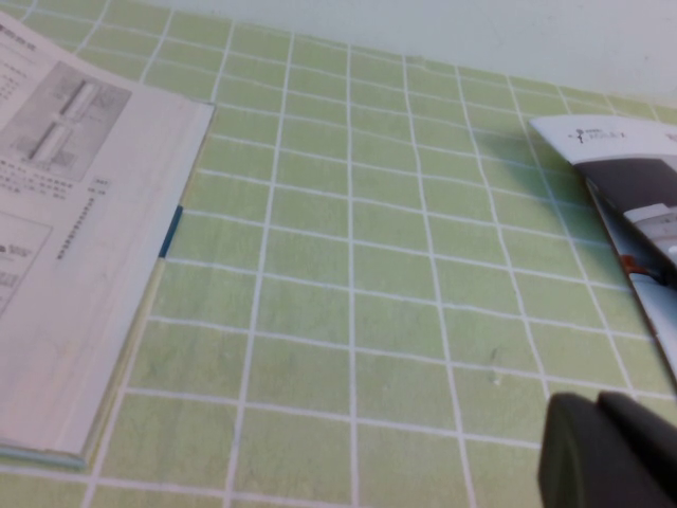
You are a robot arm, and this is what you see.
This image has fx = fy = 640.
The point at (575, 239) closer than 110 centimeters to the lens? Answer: Yes.
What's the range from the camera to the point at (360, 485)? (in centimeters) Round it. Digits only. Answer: 28
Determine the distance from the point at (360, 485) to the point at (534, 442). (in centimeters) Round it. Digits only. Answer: 10
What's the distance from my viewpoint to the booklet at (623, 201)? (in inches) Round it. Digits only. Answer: 17
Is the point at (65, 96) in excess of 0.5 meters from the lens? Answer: No.
